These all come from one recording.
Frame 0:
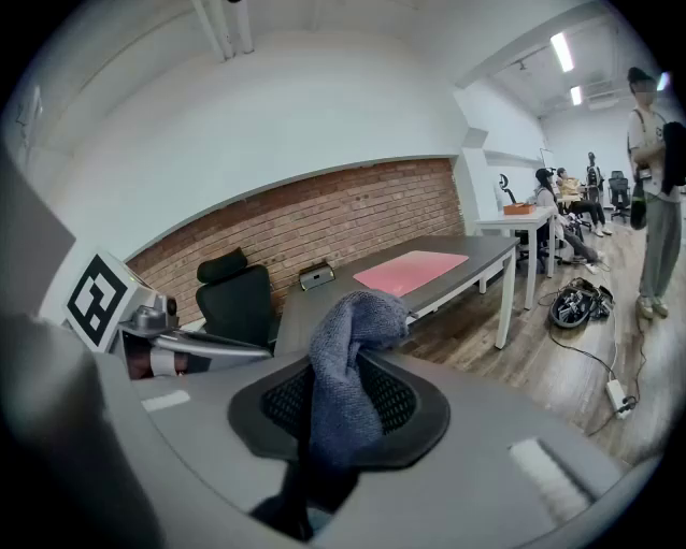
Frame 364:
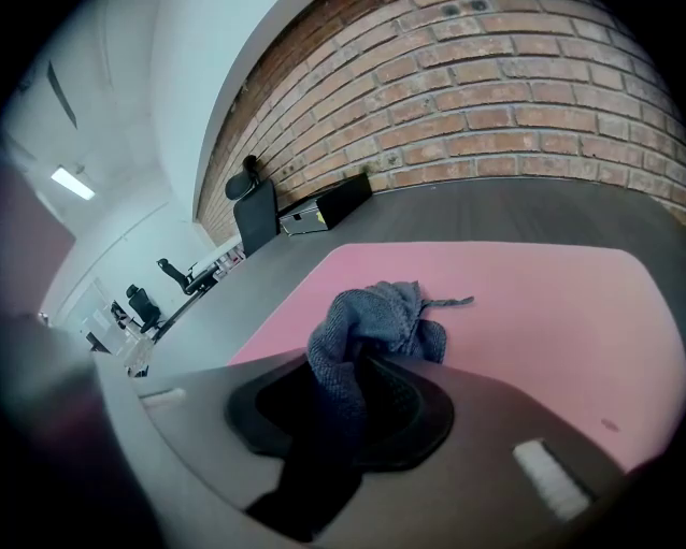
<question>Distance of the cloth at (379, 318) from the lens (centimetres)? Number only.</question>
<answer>10.4</answer>
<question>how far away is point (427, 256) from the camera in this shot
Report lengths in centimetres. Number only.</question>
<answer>17.7</answer>
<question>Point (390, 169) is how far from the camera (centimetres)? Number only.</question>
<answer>42.8</answer>
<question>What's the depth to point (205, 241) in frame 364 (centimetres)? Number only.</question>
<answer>309.3</answer>
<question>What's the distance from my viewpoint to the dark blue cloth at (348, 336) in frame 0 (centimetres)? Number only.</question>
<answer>9.6</answer>
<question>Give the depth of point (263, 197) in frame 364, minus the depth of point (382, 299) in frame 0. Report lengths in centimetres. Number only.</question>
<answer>57.0</answer>
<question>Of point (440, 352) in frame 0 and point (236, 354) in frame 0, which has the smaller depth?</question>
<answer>point (236, 354) in frame 0</answer>
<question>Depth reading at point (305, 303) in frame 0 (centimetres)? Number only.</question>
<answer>73.1</answer>
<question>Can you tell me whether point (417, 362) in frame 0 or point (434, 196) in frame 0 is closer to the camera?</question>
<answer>point (417, 362) in frame 0</answer>
